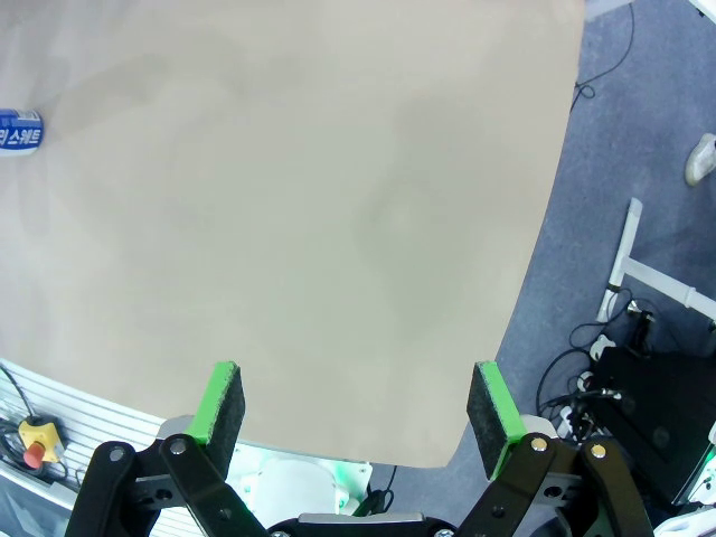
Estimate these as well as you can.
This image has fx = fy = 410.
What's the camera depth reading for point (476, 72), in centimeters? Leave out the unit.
35.6
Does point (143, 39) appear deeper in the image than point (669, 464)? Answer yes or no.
No
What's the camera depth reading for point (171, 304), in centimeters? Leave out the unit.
40.8
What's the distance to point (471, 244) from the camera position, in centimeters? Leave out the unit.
40.7
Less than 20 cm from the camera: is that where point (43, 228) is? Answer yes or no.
No
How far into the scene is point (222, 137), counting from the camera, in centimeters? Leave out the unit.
36.2
